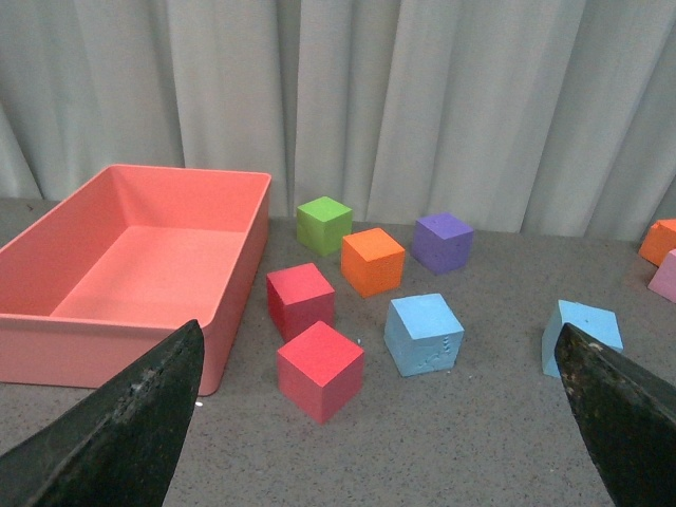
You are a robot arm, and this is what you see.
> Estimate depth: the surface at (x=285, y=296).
About 46 centimeters.
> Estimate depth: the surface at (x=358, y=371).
About 41 centimeters.
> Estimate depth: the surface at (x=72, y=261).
About 53 centimeters.
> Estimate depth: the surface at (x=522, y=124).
About 61 centimeters.
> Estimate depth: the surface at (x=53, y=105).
About 66 centimeters.
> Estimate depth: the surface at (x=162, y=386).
About 8 centimeters.
